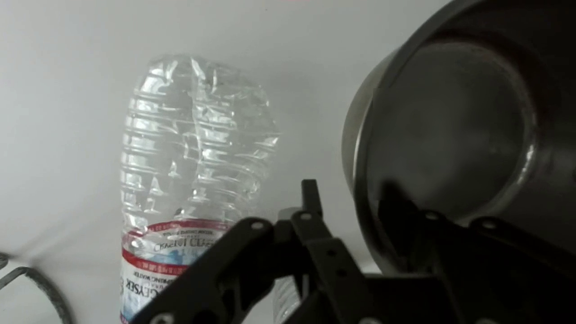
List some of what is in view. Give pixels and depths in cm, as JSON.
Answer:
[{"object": "silver pot", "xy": [463, 128], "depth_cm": 21.4}]

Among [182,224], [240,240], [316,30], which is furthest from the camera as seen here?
[316,30]

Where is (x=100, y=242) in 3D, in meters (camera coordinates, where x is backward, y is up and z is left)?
(-0.217, -0.052, 0.124)

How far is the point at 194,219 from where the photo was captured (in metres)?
0.166

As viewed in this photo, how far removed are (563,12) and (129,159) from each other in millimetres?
222

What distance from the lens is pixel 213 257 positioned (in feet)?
0.332

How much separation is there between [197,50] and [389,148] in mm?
134

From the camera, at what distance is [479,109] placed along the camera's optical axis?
211mm

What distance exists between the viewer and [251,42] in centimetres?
19.9

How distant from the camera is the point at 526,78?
0.657 ft

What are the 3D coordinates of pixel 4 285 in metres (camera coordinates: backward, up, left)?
(-0.214, -0.079, 0.184)

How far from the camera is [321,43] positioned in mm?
202

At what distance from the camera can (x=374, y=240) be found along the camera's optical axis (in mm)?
138

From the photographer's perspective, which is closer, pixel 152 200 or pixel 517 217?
pixel 152 200

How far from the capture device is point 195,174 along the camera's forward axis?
0.170 metres

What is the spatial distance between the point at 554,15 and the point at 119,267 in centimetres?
28.5

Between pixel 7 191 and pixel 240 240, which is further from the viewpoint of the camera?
pixel 7 191

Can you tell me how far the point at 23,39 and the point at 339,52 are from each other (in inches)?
7.23
